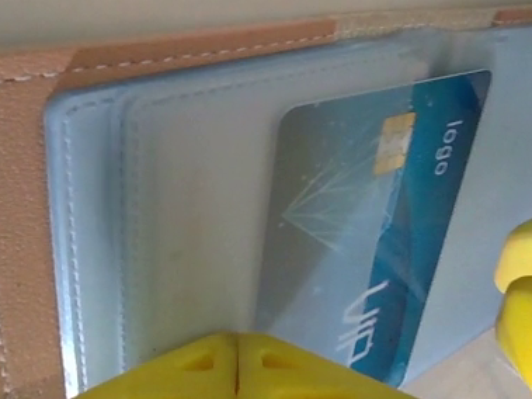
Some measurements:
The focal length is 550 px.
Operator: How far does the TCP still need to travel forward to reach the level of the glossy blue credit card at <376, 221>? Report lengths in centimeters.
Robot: ~2.3 centimeters
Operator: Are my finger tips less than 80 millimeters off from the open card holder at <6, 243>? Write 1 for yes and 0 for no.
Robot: 1
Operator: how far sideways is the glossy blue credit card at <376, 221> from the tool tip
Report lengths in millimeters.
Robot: right 27 millimeters
